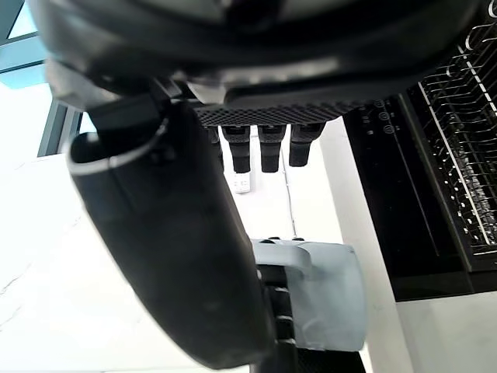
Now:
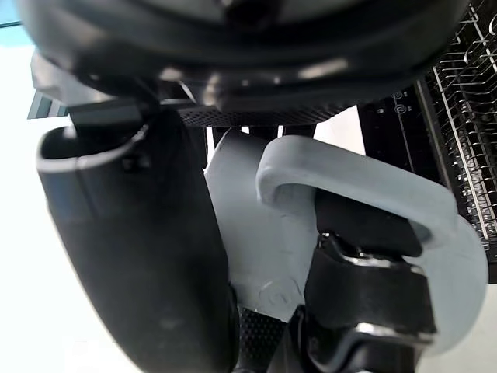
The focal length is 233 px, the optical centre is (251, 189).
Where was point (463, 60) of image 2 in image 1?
[446, 73]
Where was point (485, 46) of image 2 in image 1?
[466, 59]
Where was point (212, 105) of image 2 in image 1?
on the gripper
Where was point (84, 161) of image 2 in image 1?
moved
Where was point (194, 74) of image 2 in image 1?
on the gripper
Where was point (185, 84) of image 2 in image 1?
on the gripper
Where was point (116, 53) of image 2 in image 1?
on the gripper
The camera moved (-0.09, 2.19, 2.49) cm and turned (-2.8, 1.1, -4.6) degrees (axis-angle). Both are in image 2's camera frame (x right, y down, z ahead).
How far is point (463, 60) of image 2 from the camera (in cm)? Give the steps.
In image 1: (446, 73)
Lens distortion: too large to triangulate
Depth ≈ 44.0 cm
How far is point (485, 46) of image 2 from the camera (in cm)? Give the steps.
In image 1: (466, 59)
Lens distortion: too large to triangulate
Depth ≈ 41.8 cm
